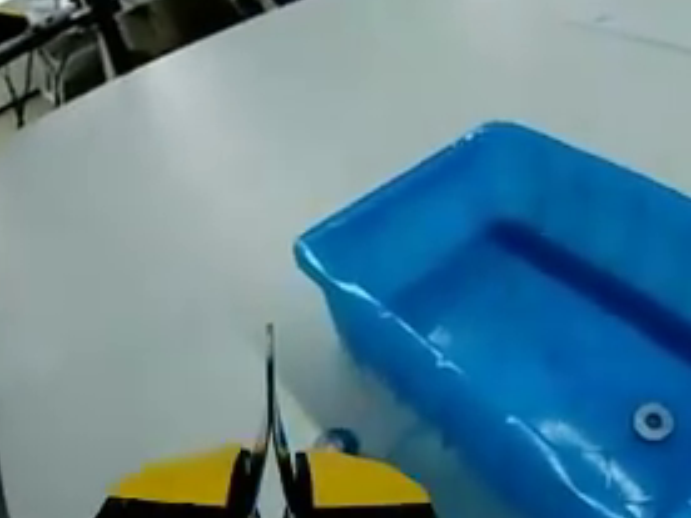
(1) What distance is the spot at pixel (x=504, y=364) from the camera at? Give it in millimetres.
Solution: 197 mm
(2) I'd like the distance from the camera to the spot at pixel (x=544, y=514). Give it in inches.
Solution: 5.4 in
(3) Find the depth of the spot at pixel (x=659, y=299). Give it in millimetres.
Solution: 190 mm
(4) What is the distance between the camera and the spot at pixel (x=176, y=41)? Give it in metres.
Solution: 2.440 m
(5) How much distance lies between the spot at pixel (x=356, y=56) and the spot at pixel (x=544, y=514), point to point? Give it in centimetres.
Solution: 45.0 cm
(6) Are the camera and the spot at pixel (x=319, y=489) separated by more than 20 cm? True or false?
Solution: false
